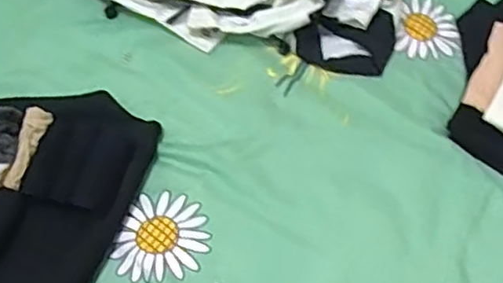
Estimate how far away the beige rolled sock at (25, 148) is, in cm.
54.6
